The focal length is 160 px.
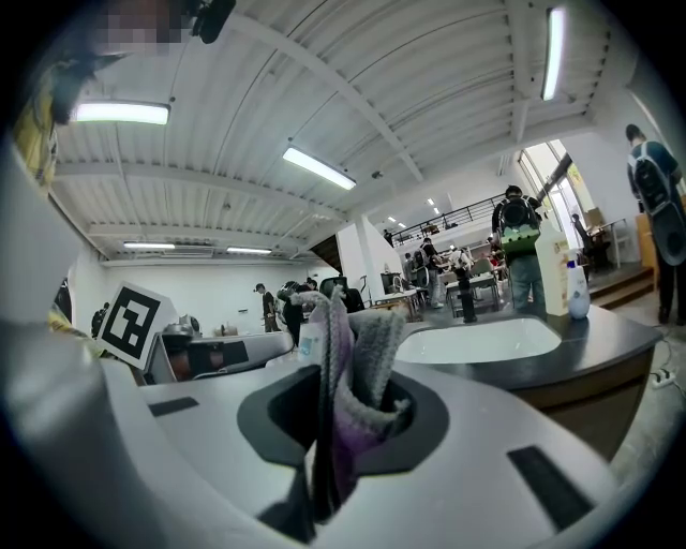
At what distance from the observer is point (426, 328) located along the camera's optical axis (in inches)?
22.43

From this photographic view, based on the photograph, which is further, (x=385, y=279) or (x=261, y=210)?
(x=385, y=279)

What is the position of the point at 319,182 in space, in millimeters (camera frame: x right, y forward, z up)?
(-431, 2531, 1557)

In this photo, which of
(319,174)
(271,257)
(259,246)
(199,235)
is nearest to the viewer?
(319,174)

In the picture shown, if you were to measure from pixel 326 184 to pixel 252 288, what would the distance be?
389.1 cm

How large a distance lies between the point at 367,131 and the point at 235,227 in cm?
324.6

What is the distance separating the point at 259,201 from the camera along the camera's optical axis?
2.60 meters

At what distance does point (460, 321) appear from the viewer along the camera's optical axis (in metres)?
0.54

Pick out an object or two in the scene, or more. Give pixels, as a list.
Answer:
- cloth (346, 365)

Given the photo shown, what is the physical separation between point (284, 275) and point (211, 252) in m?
2.47

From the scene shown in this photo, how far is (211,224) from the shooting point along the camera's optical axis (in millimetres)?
2758

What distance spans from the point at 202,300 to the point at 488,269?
21.389 ft

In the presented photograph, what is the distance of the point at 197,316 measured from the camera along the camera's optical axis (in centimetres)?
335.5

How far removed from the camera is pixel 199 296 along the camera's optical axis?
11.500ft

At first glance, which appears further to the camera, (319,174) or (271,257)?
(271,257)

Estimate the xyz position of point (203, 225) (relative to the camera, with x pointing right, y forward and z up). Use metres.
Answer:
(-2.995, 2.685, 1.017)

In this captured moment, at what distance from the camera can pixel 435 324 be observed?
59.5 cm

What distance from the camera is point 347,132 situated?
5.383ft
